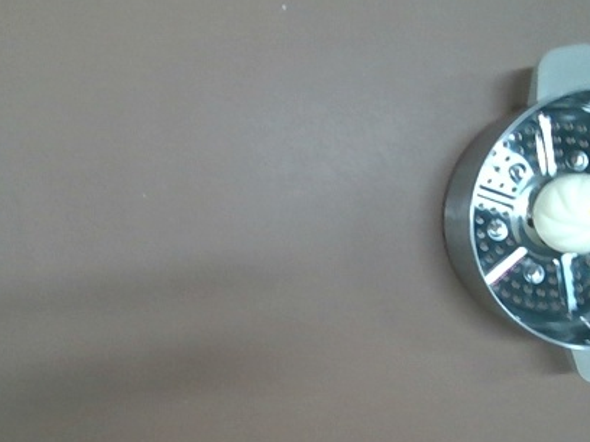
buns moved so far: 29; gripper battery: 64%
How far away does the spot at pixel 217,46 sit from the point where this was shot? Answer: 22.1 in
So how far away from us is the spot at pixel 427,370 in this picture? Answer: 23.1 in
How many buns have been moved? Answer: 29 buns
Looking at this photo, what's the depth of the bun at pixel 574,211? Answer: 21.3 in
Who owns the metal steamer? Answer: Can't tell from the photo
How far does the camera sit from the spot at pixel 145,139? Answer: 22.1 in
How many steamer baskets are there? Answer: Just one
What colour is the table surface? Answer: The surface is greyish brown.
